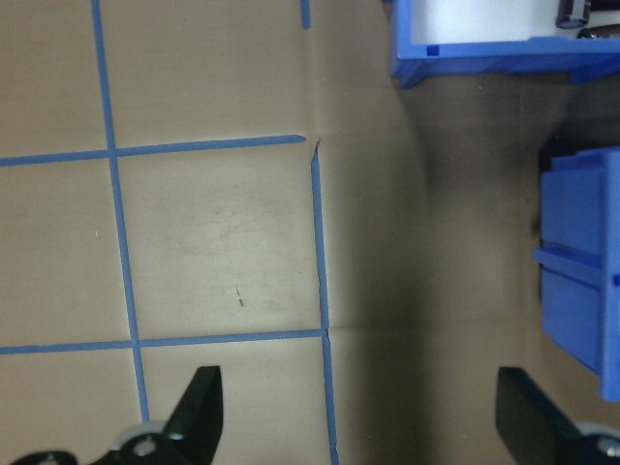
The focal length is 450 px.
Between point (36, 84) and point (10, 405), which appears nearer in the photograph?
point (36, 84)

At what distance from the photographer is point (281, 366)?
55.9 centimetres

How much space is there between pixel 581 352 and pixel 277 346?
330 mm

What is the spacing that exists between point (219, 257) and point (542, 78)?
425mm

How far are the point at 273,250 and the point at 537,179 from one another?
0.318m

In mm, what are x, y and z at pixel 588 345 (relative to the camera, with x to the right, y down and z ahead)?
(259, 106, 422)

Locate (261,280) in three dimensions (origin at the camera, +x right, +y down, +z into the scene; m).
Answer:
(-0.064, 0.058, 0.546)

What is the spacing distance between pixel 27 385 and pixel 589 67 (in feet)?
2.478

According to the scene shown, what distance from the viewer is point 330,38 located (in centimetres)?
50.5

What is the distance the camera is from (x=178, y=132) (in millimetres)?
526

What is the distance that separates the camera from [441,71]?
465 millimetres

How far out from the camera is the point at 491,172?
518 mm

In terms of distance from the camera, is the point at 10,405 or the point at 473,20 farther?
the point at 10,405

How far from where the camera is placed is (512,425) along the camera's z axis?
5.01 inches

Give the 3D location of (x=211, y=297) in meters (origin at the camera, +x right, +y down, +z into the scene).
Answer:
(-0.126, 0.080, 0.551)

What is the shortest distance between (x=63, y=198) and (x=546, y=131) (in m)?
0.573

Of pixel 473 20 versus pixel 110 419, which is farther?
pixel 110 419

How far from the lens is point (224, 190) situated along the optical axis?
533mm

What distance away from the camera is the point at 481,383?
552 mm

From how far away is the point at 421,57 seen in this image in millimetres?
387

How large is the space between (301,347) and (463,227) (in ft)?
0.799
